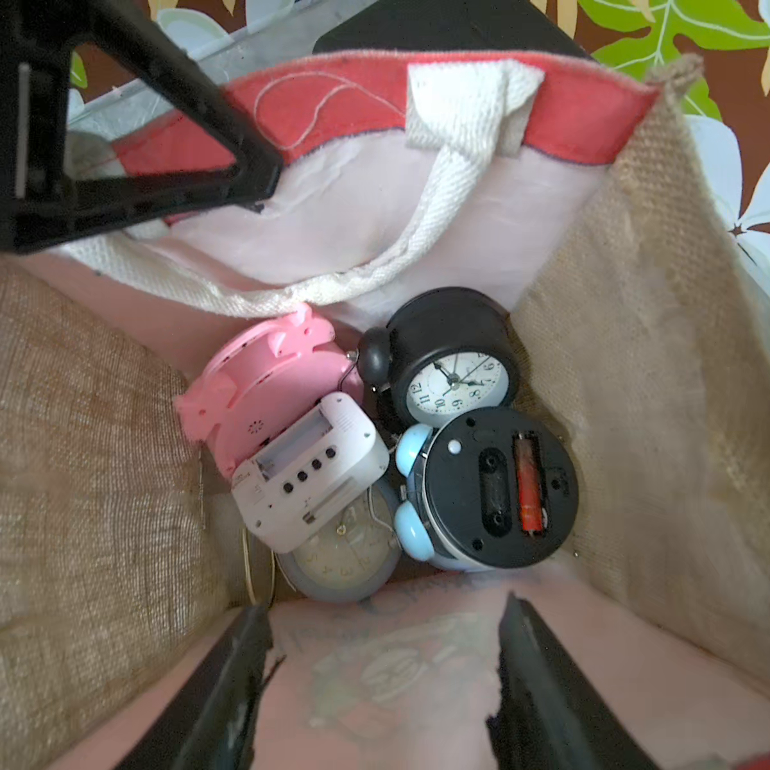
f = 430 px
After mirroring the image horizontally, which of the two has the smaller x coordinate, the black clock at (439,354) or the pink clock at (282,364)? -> the black clock
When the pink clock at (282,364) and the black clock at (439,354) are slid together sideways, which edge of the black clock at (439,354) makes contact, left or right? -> left
